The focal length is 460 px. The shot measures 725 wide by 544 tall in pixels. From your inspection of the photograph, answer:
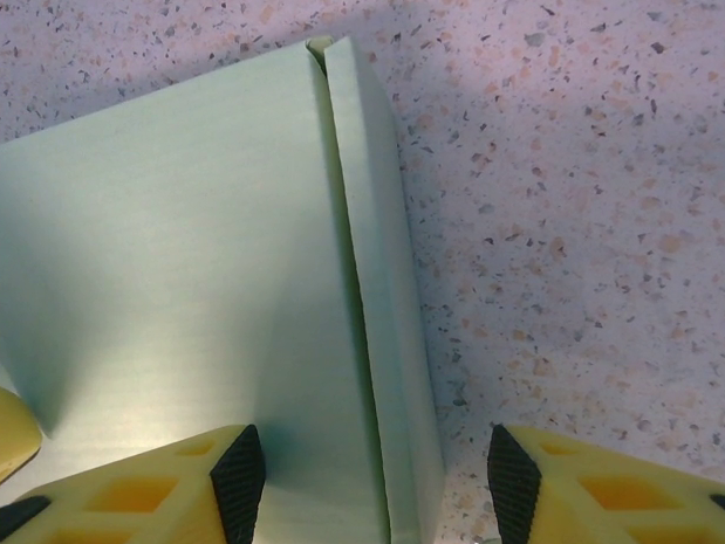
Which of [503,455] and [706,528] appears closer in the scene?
[706,528]

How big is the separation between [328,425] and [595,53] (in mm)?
105

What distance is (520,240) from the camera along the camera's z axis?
114 mm

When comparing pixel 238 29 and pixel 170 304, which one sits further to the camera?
pixel 238 29

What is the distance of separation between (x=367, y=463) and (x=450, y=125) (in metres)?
0.09

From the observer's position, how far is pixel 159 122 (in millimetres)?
97

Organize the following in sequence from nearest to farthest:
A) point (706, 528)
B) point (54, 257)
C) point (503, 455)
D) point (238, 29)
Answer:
point (706, 528), point (503, 455), point (54, 257), point (238, 29)

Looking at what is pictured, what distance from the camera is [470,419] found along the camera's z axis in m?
0.12

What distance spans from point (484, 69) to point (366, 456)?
0.10 metres

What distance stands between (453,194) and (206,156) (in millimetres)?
61

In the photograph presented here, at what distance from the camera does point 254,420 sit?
93 millimetres

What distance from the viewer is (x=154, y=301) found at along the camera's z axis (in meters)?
0.10

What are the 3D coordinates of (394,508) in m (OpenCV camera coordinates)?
(0.006, 0.045, 0.086)

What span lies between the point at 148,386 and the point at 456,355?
0.07 meters

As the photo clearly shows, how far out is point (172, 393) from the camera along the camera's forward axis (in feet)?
0.32

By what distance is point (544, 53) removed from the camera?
112mm

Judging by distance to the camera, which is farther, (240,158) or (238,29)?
(238,29)

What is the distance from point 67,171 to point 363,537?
0.10 m

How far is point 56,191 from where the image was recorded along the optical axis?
0.10m

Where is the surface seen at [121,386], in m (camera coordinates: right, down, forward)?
(-0.054, 0.026, 0.102)

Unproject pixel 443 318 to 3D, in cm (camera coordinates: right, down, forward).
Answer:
(2.1, 1.2, 12.0)

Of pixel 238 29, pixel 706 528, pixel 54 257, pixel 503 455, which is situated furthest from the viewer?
pixel 238 29

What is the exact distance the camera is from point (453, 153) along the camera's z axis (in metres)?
0.12
